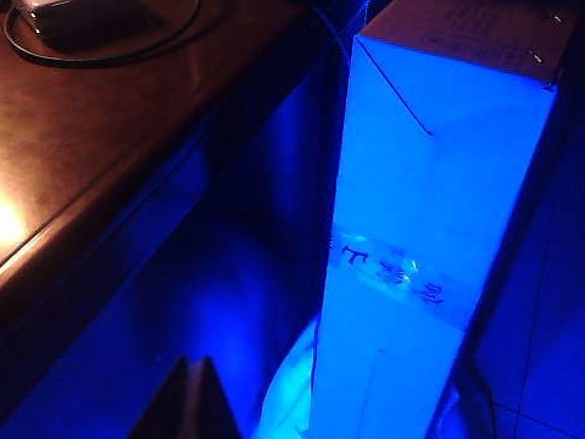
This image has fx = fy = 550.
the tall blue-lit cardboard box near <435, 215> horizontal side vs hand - right
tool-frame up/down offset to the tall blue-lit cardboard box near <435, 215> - 5.9 inches down
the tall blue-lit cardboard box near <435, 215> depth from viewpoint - 14.8 inches
